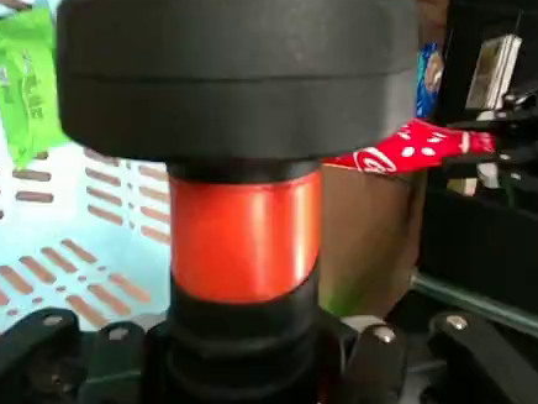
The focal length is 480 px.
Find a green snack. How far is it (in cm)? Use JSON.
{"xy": [19, 41], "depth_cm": 37.9}
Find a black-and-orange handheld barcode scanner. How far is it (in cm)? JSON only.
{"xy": [241, 66], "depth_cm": 7.2}
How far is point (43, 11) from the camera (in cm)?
40.8
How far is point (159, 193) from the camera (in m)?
0.41
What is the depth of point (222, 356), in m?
0.10
